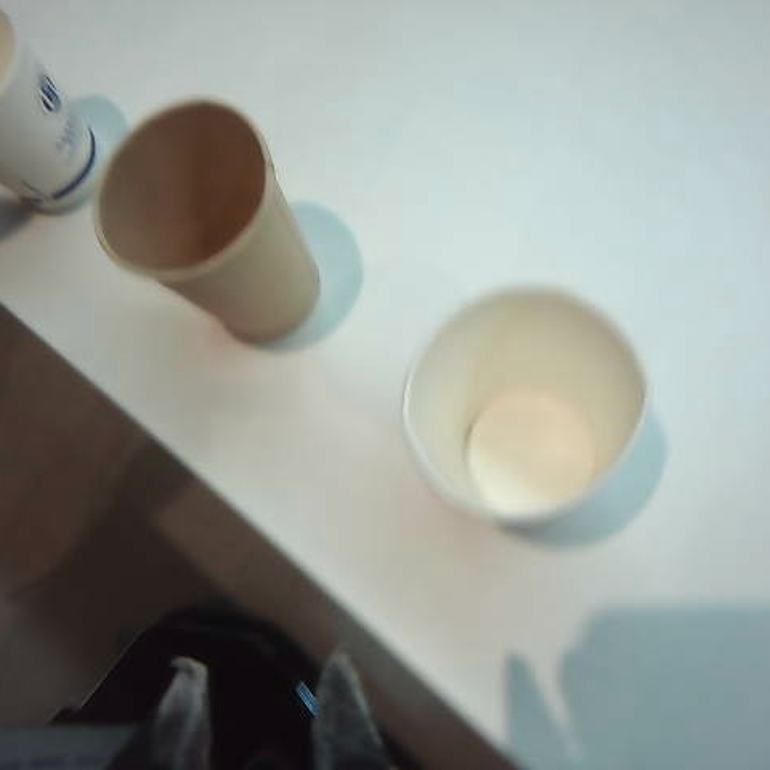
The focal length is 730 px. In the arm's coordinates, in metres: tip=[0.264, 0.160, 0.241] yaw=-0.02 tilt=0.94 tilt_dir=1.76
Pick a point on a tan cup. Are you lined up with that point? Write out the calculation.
Tan cup: at (191, 212)
Going straight down, the gripper lands at: (459, 663)
Gap right in the image ≈ -0.110 m
Gap up in the image ≈ 0.190 m
Image right, in the arm's axes = (cos(yaw), sin(yaw)) = (cos(-0.02), sin(-0.02)) = (1.000, -0.020)
Image up, in the arm's axes = (-sin(yaw), cos(yaw)) = (0.020, 1.000)
Move = gap right × image right + gap up × image up = -0.110 × (1.000, -0.020) + 0.190 × (0.020, 1.000) = (-0.106, 0.192) m
Target = tip + move = (0.264, 0.160) + (-0.106, 0.192) = (0.158, 0.352) m
Distance to move = √((-0.106)² + 0.192²) = 0.219 m
Lined up (within 0.02 m)? 0.219 ≥ 0.02, so no
